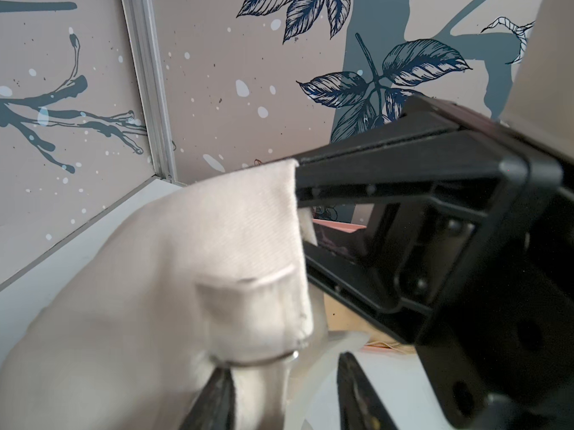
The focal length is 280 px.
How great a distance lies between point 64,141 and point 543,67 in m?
0.69

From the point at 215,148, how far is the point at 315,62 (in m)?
0.31

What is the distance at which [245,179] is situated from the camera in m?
0.08

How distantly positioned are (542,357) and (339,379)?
0.167ft

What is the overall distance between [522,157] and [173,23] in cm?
66.7

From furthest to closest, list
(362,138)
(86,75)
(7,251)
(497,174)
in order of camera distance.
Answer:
(86,75), (7,251), (362,138), (497,174)

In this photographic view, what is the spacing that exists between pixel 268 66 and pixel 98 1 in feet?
1.10

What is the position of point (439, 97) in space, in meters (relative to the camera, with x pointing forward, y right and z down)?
(0.481, 0.258, -0.187)

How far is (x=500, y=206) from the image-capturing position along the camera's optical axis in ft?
0.23

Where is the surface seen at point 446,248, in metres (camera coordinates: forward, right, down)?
(0.082, 0.045, 0.009)

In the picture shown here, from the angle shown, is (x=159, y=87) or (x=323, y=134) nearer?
(x=323, y=134)

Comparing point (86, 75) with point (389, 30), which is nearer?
point (389, 30)

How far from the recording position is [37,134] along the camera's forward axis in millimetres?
494

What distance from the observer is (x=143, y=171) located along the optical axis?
736mm

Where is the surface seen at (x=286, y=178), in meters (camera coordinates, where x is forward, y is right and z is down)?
(0.078, 0.000, -0.010)

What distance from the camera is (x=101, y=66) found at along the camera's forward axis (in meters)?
0.57

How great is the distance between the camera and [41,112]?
490 mm

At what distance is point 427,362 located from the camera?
9.5 centimetres

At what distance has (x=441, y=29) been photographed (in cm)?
43.1

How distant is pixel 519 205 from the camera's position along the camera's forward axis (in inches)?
2.79

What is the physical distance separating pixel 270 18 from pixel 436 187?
53.6 cm

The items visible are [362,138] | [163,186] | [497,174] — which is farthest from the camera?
[163,186]
